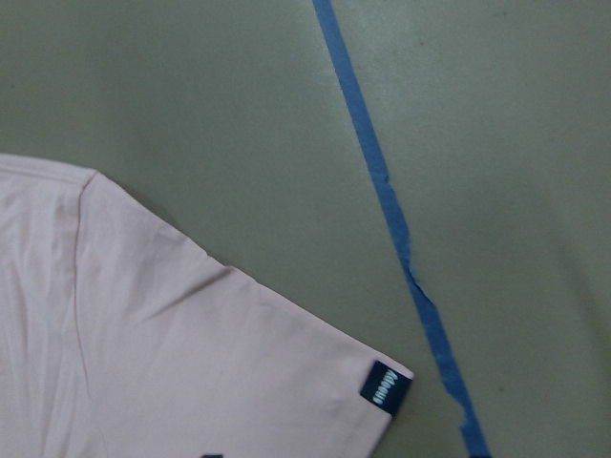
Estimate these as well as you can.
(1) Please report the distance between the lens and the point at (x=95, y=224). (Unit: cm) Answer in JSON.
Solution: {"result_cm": 27.5}
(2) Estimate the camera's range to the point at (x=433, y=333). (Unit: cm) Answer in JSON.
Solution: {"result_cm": 23.0}
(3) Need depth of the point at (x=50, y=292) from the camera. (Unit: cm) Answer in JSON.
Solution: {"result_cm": 27.4}
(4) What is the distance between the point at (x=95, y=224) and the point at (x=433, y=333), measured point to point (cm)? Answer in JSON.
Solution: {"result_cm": 21.1}
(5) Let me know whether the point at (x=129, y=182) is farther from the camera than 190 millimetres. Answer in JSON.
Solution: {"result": true}
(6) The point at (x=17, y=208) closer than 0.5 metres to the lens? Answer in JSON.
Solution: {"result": true}
